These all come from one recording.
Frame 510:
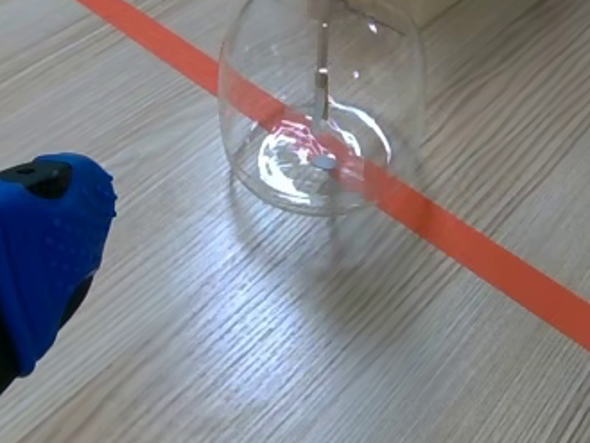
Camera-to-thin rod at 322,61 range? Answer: 27.4 centimetres
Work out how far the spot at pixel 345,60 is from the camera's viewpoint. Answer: 27.4 centimetres
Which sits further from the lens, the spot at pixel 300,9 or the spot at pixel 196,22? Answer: the spot at pixel 196,22
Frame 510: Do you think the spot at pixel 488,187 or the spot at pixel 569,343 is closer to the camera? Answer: the spot at pixel 569,343
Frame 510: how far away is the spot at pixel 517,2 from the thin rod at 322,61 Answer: 21.1 centimetres
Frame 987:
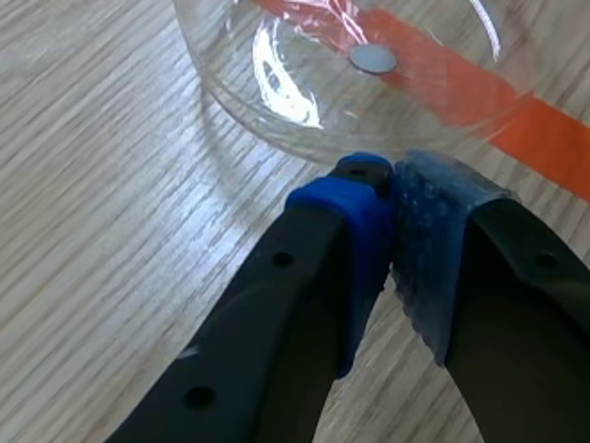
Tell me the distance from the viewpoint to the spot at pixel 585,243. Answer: 16.1 centimetres
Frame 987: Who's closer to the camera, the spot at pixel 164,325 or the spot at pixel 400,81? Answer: the spot at pixel 164,325
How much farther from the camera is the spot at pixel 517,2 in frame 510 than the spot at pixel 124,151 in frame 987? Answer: 24.9 centimetres
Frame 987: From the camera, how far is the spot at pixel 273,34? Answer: 18.9 centimetres
